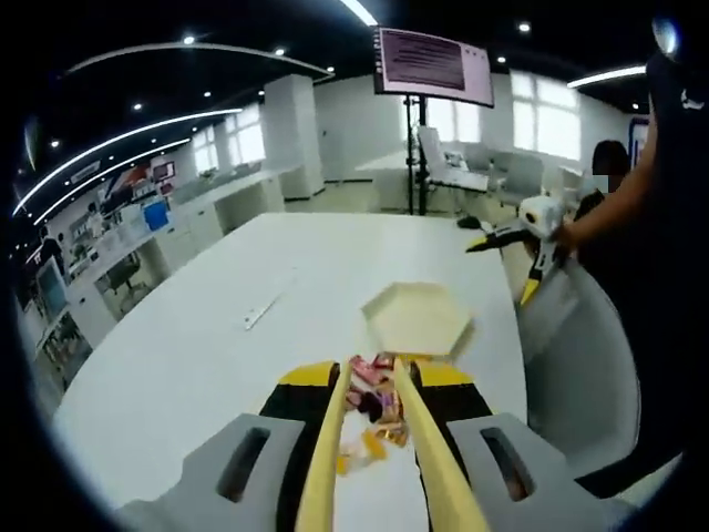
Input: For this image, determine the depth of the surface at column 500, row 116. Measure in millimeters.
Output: I'd say 3389 millimeters.
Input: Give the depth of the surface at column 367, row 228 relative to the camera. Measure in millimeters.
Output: Maybe 905 millimeters.
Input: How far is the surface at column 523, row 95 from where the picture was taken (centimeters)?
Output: Maybe 297.8 centimeters.
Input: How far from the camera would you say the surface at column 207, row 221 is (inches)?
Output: 78.6 inches or so.
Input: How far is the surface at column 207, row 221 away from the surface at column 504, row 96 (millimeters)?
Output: They're about 5249 millimeters apart.
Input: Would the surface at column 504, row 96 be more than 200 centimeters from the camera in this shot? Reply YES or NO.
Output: YES
